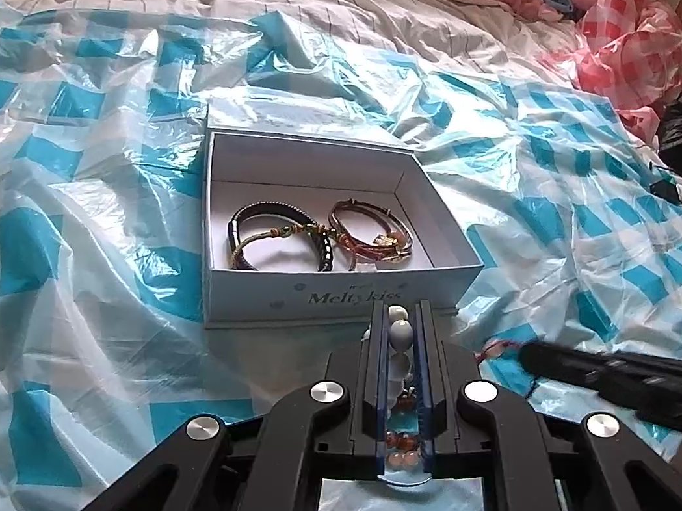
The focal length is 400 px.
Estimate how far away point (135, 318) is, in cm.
17.6
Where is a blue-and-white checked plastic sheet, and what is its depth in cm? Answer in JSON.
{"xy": [80, 275], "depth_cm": 17.1}
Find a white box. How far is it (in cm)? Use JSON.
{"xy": [251, 166], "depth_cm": 30.7}
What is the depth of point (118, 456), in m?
0.125
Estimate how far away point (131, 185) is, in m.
0.247
